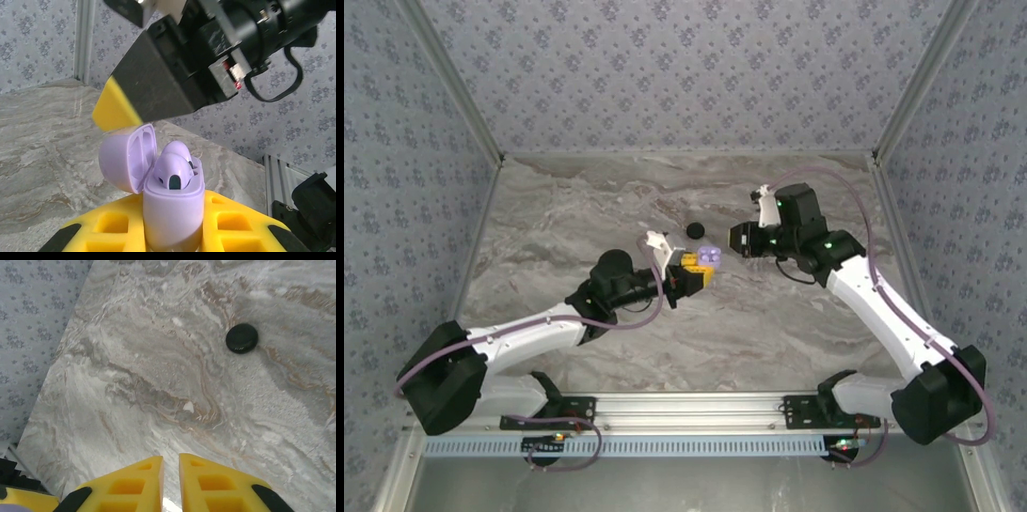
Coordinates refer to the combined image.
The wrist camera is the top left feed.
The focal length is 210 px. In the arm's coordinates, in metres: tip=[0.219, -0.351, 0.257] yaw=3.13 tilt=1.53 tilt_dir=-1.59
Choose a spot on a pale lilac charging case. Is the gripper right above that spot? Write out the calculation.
Pale lilac charging case: pixel (172, 215)
Spot straight below the gripper: (173, 203)
Error right in the picture: about -0.006 m
Error up in the picture: about -0.024 m
Picture right, in the arm's axes = (cos(yaw), sin(yaw)) = (cos(3.13), sin(3.13)) = (-1.000, 0.012)
Picture up, in the arm's axes = (-sin(yaw), cos(yaw)) = (-0.012, -1.000)
Move = error right * picture right + error up * picture up = -0.006 * (-1.000, 0.012) + (-0.024) * (-0.012, -1.000) = (0.006, 0.024) m
New position = tip + move = (0.219, -0.351) + (0.006, 0.024) = (0.225, -0.327) m
Length of the move = sqrt(0.006^2 + 0.024^2) = 0.025 m
Lined up (within 0.02 m)? 0.025 >= 0.02, so no
